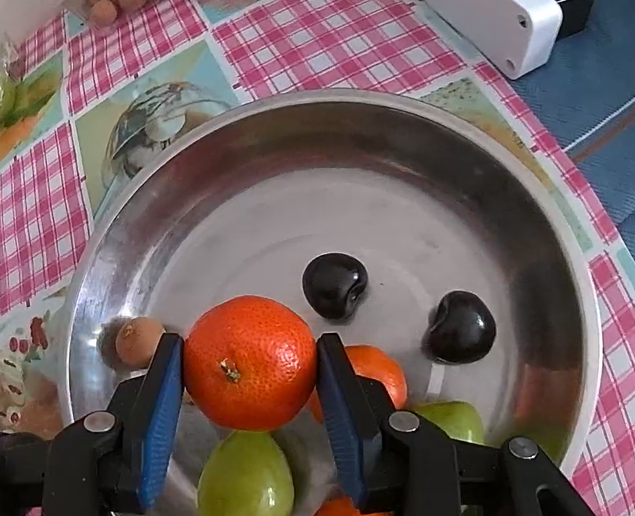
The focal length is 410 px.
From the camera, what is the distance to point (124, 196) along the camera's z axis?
0.608 ft

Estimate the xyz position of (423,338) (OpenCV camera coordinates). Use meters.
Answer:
(0.048, 0.035, 0.176)

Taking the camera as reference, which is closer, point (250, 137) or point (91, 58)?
point (250, 137)

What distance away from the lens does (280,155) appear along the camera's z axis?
20.1 cm

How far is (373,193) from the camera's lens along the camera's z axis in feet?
0.643

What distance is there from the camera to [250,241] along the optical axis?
0.663 ft

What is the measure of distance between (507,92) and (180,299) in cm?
21.2

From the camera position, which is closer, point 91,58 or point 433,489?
point 433,489

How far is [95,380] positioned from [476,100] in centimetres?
24.8

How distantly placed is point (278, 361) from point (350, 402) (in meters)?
0.025

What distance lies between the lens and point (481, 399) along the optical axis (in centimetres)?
16.2

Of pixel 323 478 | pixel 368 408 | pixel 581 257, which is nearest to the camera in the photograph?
pixel 368 408

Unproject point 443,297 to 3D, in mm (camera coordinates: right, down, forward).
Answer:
(53, 17, 168)

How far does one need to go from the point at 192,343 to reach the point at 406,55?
0.666ft

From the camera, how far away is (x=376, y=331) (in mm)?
180

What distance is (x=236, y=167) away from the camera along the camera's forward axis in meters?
0.201

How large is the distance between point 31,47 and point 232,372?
436mm

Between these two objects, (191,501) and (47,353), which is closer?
(191,501)

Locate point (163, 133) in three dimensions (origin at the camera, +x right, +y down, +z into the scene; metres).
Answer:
(-0.094, -0.078, 0.235)

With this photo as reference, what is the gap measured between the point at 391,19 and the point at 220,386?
0.781 ft

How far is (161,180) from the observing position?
0.189 meters

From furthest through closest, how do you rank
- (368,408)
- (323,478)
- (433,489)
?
(323,478) → (368,408) → (433,489)

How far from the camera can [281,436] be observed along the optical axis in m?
0.173
